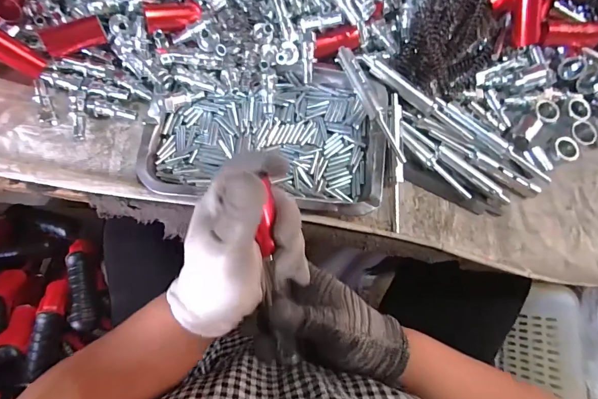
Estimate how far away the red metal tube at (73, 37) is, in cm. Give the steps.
Edges: (43, 46), (103, 29)
Physical size ~ 6.6 cm
Size in pixels = sqrt((103 - 43)**2 + (46 - 29)**2) = 62 px
Focal length ~ 360 px
Depth = focal length * physical size / size in pixels = 360 * 6.6 / 62 = 38.3 cm
